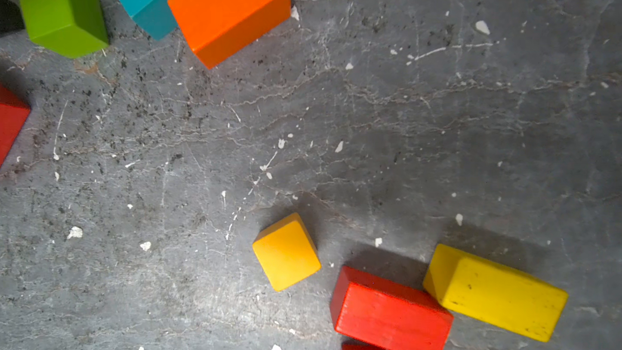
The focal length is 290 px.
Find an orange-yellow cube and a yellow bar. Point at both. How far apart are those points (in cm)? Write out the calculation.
Orange-yellow cube: pixel (285, 252), depth ≈ 16.1 cm
Yellow bar: pixel (495, 292), depth ≈ 15.5 cm
Gap across the image ≈ 11.4 cm
Depth gap = 16.1 − 15.5 = 0.6 cm
Total distance = √(gap across the image² + depth gap²) = √(11.4² + 0.6²) = 11.4 cm
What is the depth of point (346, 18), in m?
0.172
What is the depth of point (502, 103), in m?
0.170
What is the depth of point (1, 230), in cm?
20.7
